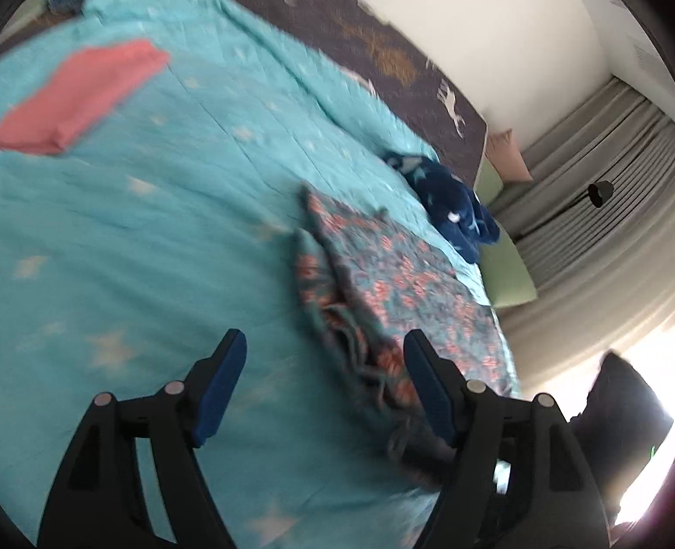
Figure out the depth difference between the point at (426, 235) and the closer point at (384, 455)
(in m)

about 0.304 m

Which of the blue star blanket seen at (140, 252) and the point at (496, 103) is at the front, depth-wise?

the blue star blanket seen at (140, 252)

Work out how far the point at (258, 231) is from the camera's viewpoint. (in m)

about 0.183 m

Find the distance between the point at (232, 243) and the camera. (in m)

about 0.165 m

